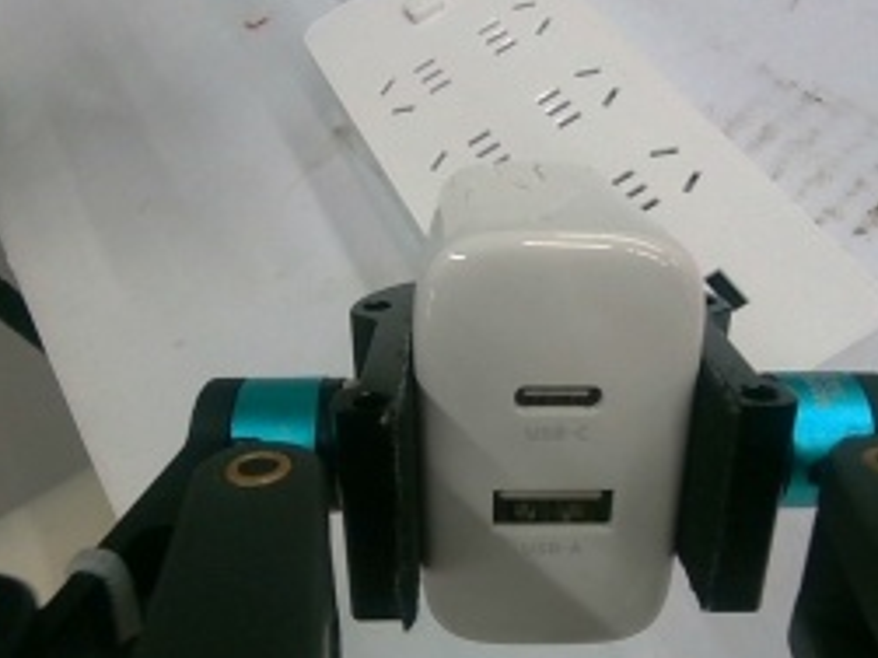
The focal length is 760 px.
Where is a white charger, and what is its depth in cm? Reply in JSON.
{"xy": [557, 442], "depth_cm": 9.1}
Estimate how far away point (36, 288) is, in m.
0.307
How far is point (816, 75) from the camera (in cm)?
24.9
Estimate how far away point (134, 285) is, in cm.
29.2
